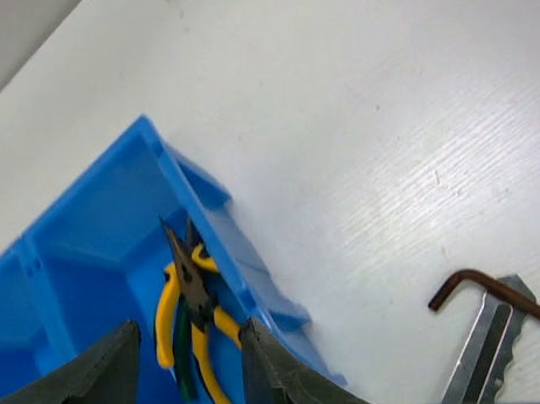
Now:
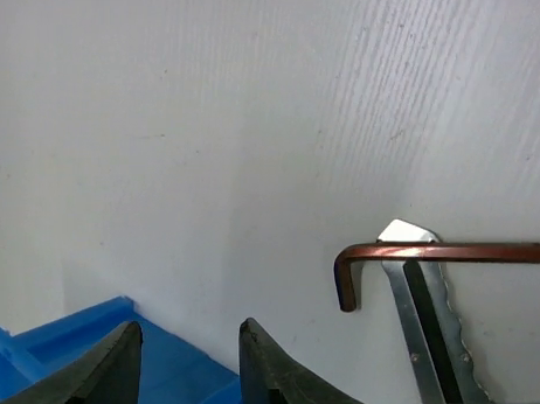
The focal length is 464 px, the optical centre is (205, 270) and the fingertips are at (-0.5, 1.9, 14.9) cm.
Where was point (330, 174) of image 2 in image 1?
[491, 218]
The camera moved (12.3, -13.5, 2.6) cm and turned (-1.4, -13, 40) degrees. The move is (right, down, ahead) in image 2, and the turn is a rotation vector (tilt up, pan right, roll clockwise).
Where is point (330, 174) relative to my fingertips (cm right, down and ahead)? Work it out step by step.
Same point in image 1: (491, 218)
Lens distortion: small
Without the rotation = (491, 218) rotated by (1.4, 13, -40) degrees = (525, -44)
Disparity in y = -44 - 174 = -218 px
Pixels from centre = -44 - 270 = -314 px
Depth = (focal length * move down - pixels from centre * move ahead) / disparity = (464 * (-13.5) - (-314) * 2.6) / (-218) = (-6264 - (-816.4)) / (-218) = -5447.6 / (-218) = 25.0 cm
Right of the camera = (x - centre x) * depth / focal length = (330 - 205) * 25.0 / 464 = 6.7 cm
Down from the camera = (y - centre y) * depth / focal length = (174 - 270) * 25.0 / 464 = -5.2 cm
Offset = (right, down, depth) - fingertips = (6.7, -5.2, 25.0) - (-0.5, 1.9, 14.9) = (7.2, -7.1, 10.1) cm
Between the fingers? no
